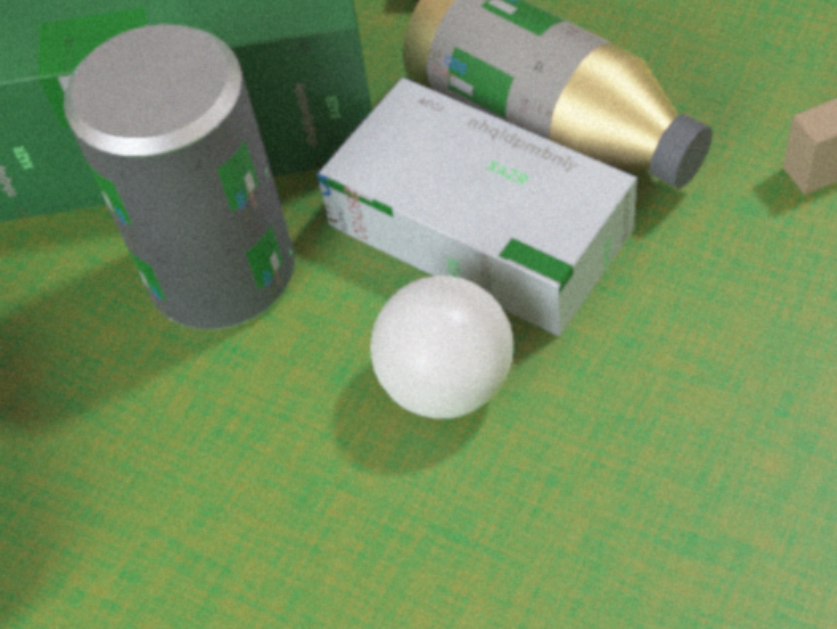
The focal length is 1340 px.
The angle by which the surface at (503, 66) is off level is 43 degrees.
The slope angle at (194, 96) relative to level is 0 degrees.
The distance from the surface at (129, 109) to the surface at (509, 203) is 0.161 m.
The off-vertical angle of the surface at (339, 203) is 0 degrees.
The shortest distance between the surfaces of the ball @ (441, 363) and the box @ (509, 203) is 0.015 m.
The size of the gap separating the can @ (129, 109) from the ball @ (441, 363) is 0.058 m.
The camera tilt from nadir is 35 degrees.
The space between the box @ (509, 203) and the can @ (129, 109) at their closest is 0.019 m.
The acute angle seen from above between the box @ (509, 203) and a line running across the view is 34 degrees.
